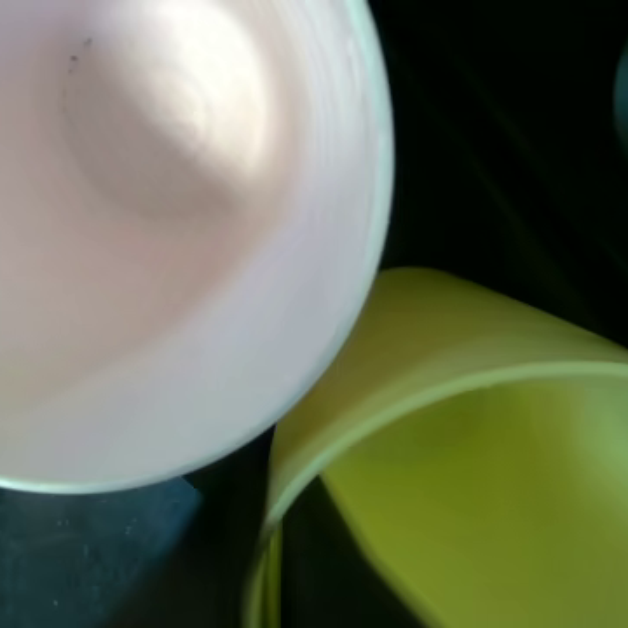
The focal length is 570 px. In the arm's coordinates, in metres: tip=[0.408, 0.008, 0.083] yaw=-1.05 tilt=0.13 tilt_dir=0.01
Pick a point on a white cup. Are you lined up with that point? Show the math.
White cup: pixel (116, 173)
Where the gripper would land: (238, 359)
Error right in the image: about -0.029 m
Error up in the image: about 0.052 m
Image right, in the arm's axes = (cos(yaw), sin(yaw)) = (cos(-1.05), sin(-1.05)) = (0.498, -0.867)
Image up, in the arm's axes = (-sin(yaw), cos(yaw)) = (0.867, 0.498)
Move = error right * image right + error up * image up = -0.029 * (0.498, -0.867) + 0.052 * (0.867, 0.498) = (0.031, 0.051) m
New position = tip + move = (0.408, 0.008) + (0.031, 0.051) = (0.439, 0.059) m
Length of the move = sqrt(0.031^2 + 0.051^2) = 0.060 m
Lined up (within 0.02 m)? 0.060 >= 0.02, so no
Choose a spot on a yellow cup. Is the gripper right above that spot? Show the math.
Yellow cup: pixel (518, 513)
Where the gripper would land: (238, 359)
Error right in the image: about 0.067 m
Error up in the image: about -0.026 m
Image right, in the arm's axes = (cos(yaw), sin(yaw)) = (cos(-1.05), sin(-1.05)) = (0.498, -0.867)
Image up, in the arm's axes = (-sin(yaw), cos(yaw)) = (0.867, 0.498)
Move = error right * image right + error up * image up = 0.067 * (0.498, -0.867) + (-0.026) * (0.867, 0.498) = (0.011, -0.071) m
New position = tip + move = (0.408, 0.008) + (0.011, -0.071) = (0.419, -0.063) m
Length of the move = sqrt(0.011^2 + (-0.071)^2) = 0.072 m
Lined up (within 0.02 m)? 0.072 >= 0.02, so no
